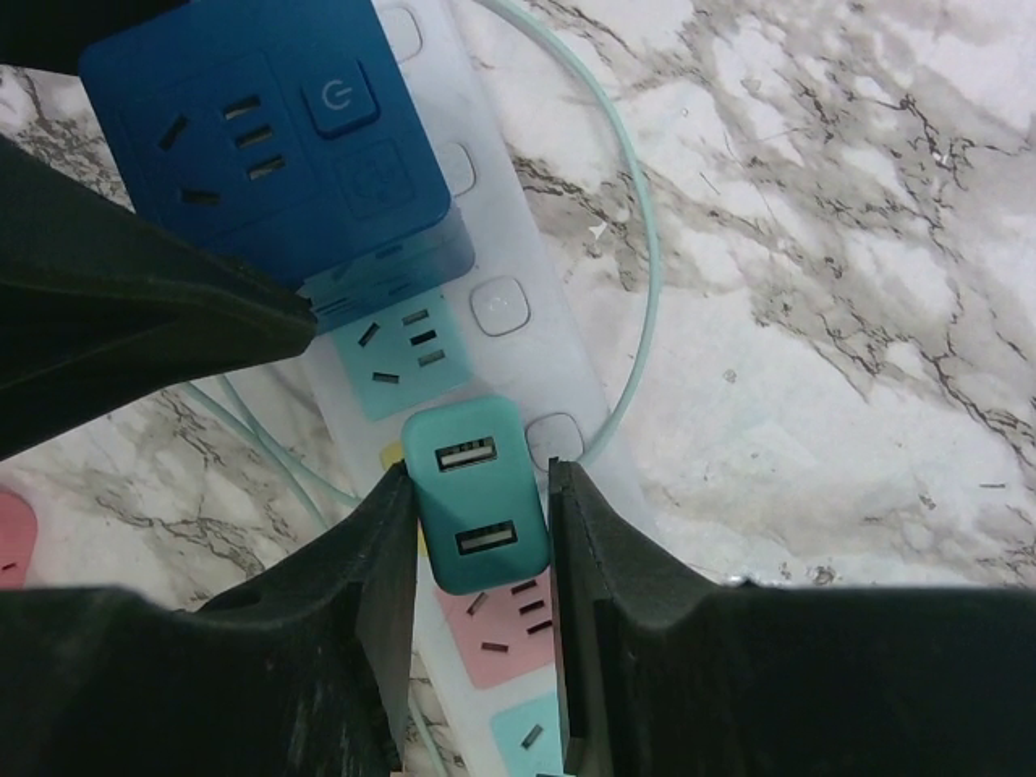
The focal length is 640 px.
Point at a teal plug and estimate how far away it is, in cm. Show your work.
Position in the image: (465, 452)
Edges: (455, 405), (499, 584)
Size in the image = √((499 - 455)² + (584 - 405)²) = 184 px
Real size ≈ 3.9 cm
Distance from the camera = focal length · real size / size in the image = 640 · 3.9 / 184 = 13.6 cm
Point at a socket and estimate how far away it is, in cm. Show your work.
Position in the image: (405, 355)
Edges: (350, 378), (458, 333)
Size in the image = √((458 - 350)² + (378 - 333)²) = 117 px
Real size ≈ 3.8 cm
Distance from the camera = focal length · real size / size in the image = 640 · 3.8 / 117 = 20.8 cm
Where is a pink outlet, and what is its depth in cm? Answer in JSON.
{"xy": [502, 627], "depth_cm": 20.9}
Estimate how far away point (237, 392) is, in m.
0.212
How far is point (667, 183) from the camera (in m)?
0.211
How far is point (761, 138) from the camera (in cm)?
21.1
